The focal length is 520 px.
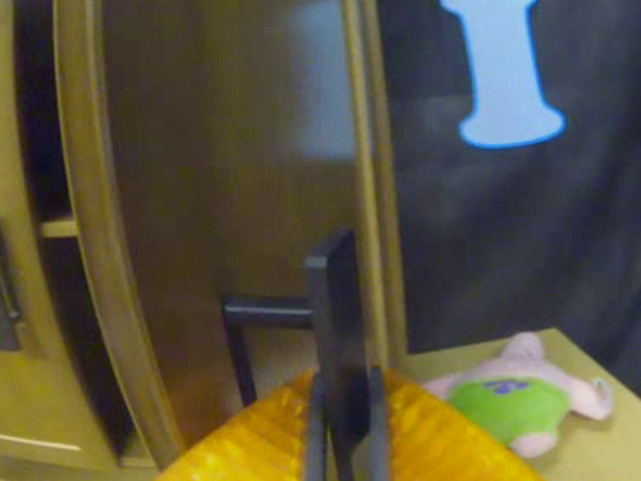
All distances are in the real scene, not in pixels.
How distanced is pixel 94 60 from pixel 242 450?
11.3 centimetres

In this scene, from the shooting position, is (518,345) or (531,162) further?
(531,162)

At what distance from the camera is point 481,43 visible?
2.402 ft

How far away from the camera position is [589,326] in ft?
2.87

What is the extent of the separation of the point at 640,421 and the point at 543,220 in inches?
16.58

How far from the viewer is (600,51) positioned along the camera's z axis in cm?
72.1

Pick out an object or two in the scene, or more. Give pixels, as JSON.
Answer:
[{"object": "open door", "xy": [212, 90]}]

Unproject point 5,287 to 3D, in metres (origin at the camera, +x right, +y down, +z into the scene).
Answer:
(-0.274, 0.057, 0.383)

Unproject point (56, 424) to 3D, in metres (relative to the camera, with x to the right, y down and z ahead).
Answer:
(-0.260, 0.218, 0.428)

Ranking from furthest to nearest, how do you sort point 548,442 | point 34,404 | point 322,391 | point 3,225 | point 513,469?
1. point 548,442
2. point 34,404
3. point 3,225
4. point 322,391
5. point 513,469

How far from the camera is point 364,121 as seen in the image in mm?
353

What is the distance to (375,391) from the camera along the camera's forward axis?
130mm

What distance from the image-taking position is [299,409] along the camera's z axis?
12.4 centimetres

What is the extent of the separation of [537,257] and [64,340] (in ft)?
2.41

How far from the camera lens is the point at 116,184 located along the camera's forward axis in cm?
12.5

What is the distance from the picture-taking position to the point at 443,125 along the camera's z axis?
76.6 centimetres

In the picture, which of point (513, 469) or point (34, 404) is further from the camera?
point (34, 404)

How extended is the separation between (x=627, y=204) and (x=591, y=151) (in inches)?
5.78
